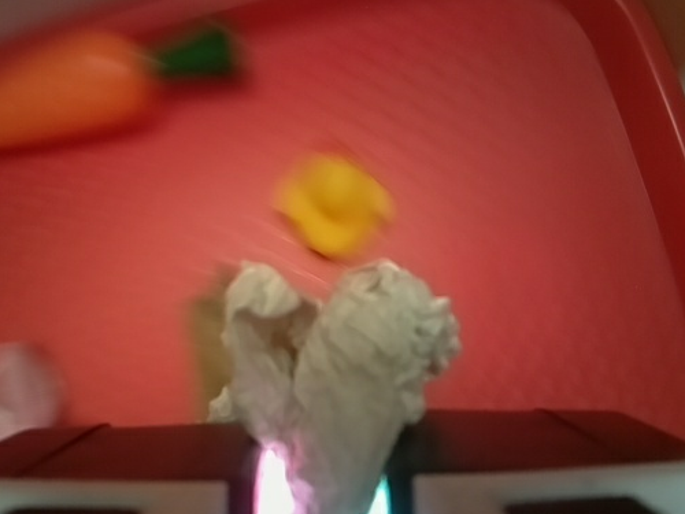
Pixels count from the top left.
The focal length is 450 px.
Operator: How far from the camera would you say pixel (33, 145) is?
a. 9.7 inches
b. 6.0 inches
Robot: b
Operator: what is the distance from camera to pixel (576, 95) minus the distance to pixel (151, 307)
a. 0.2 inches
b. 0.6 inches
c. 1.0 inches
d. 0.4 inches
Robot: c
Operator: Quick check: how far is pixel (151, 307) from pixel (556, 222)?
a. 5.9 inches
b. 2.8 inches
Robot: a
Operator: Find the distance between pixel (234, 196) and the camera.
a. 1.4 inches
b. 3.0 inches
c. 6.2 inches
d. 0.7 inches
Robot: c
Operator: What's the depth of pixel (111, 277) in this frame?
a. 2.8 inches
b. 5.9 inches
Robot: b
